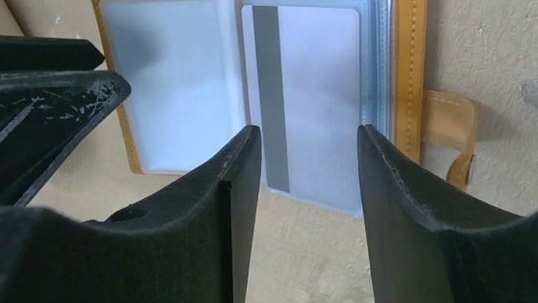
how far ahead of the gripper tips is the card holder near 177,24 along its axis
Give it in cm. Just the number. Answer: 5.6
Find the left/right offset of the card holder near 177,24 relative to the tips of the gripper. Give it in cm. Just the number. Use signs: + is right. Answer: -5.8
